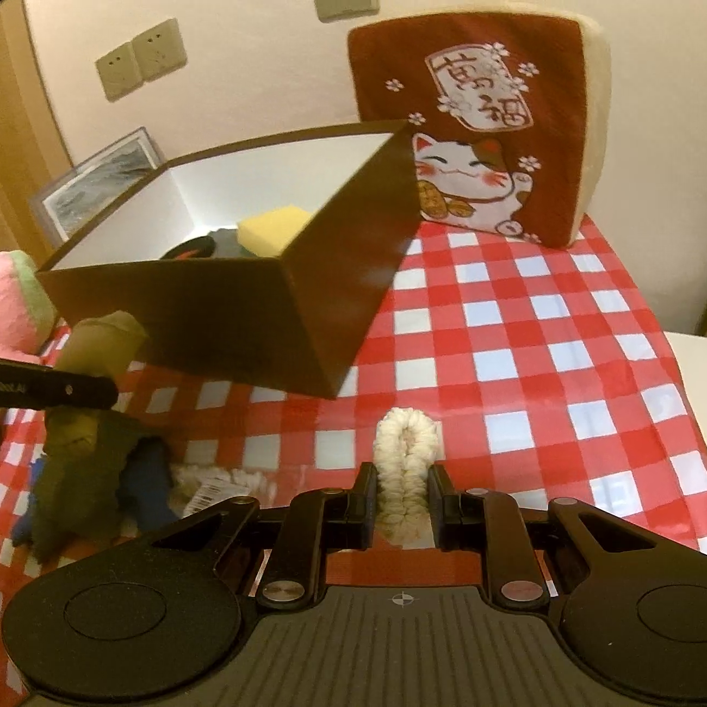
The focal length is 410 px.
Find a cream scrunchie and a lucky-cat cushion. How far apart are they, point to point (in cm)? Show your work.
Cream scrunchie: pixel (407, 438), depth ≈ 14.8 cm
Lucky-cat cushion: pixel (504, 94), depth ≈ 27.1 cm
Offset across the image ≈ 27.0 cm
Depth offset = 27.1 - 14.8 = 12.3 cm
Distance = √(offset across the image² + depth offset²) = √(27.0² + 12.3²) = 29.7 cm
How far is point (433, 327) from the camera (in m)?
0.317
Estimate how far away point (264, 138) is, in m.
0.384
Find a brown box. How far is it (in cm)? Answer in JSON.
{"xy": [286, 322], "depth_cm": 22.8}
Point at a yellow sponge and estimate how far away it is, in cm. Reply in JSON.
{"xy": [265, 234], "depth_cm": 35.7}
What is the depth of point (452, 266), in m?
0.365
